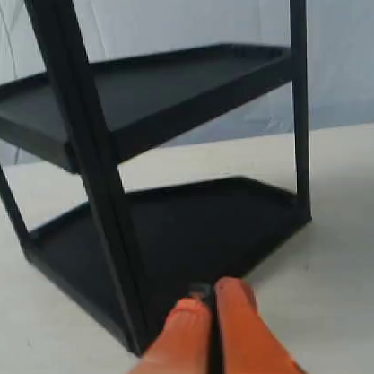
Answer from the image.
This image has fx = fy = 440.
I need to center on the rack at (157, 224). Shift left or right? left
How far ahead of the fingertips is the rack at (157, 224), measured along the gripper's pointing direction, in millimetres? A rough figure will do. about 351 mm
